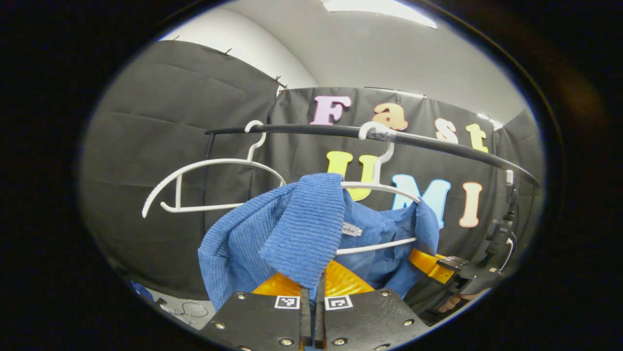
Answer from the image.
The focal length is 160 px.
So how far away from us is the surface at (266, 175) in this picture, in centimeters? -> 106.6 centimeters
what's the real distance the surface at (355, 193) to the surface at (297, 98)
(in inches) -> 37.5 inches
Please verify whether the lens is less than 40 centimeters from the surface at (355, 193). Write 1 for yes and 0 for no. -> 0
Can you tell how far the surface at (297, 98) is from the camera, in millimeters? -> 1128 millimeters
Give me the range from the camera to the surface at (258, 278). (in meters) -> 0.142 meters
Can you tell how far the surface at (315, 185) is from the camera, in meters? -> 0.159 meters
